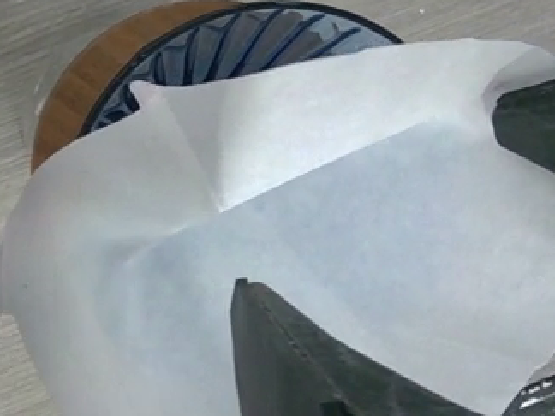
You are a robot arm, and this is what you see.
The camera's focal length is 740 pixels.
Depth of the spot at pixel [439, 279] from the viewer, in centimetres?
I'd estimate 17.5 cm.
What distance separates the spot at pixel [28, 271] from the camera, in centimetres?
The camera is 13.1 cm from the spot at pixel [28, 271].
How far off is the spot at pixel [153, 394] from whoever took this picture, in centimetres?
That's 16.1 cm.
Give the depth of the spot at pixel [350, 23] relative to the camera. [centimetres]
That's 16.3 cm.
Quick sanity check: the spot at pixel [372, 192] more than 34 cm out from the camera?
no
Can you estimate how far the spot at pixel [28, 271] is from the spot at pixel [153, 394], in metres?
Around 0.045 m.
